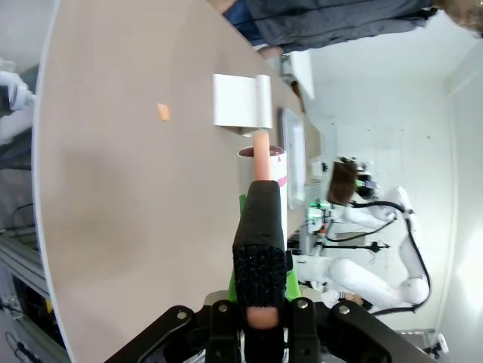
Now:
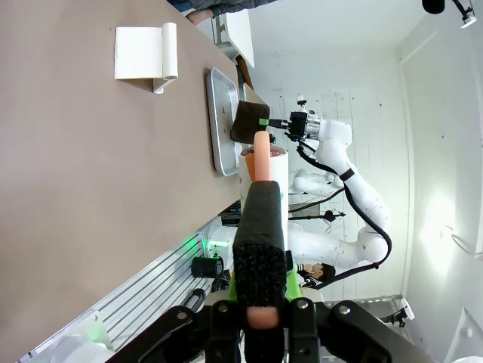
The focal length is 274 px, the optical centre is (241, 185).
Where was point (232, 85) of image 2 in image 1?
[298, 121]
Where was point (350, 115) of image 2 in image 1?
[399, 146]
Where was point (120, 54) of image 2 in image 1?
[219, 102]
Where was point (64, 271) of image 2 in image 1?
[169, 297]
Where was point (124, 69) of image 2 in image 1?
[223, 116]
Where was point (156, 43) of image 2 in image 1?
[251, 94]
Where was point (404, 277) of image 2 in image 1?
[438, 311]
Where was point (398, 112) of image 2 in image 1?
[446, 145]
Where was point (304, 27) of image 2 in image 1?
[358, 57]
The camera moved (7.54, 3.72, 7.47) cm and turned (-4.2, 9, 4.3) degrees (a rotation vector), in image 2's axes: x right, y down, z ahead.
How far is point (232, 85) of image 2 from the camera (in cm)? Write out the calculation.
In image 1: (298, 121)
Lens distortion: too large to triangulate
Depth by eye ≈ 103.7 cm
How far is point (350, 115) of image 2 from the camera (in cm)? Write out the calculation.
In image 1: (399, 146)
Lens distortion: too large to triangulate
Depth by eye ≈ 352.1 cm
